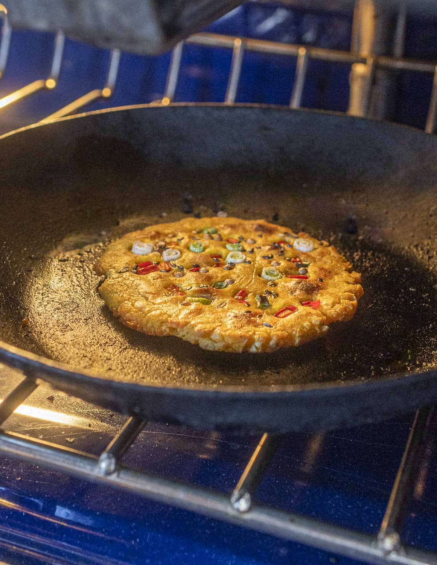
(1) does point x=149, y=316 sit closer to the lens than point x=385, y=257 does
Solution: Yep.
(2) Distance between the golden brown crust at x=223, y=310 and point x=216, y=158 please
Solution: Looks like 17.1 centimetres.
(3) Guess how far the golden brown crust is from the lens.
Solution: Approximately 44.9 centimetres.
